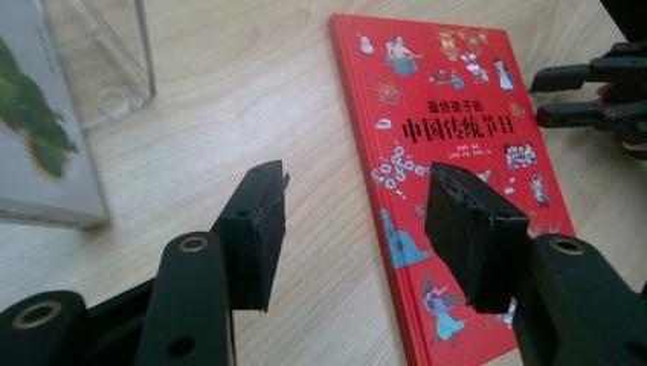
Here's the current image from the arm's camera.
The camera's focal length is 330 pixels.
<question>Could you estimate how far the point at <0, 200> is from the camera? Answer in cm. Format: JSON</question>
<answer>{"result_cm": 9.2}</answer>
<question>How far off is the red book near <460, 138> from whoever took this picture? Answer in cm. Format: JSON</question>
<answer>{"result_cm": 24.4}</answer>
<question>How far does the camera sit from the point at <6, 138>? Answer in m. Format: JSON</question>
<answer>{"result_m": 0.101}</answer>
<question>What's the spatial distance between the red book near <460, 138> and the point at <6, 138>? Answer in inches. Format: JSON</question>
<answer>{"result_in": 9.6}</answer>
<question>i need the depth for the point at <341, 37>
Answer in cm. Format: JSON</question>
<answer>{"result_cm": 22.7}</answer>
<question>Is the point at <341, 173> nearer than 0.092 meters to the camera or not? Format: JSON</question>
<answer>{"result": false}</answer>
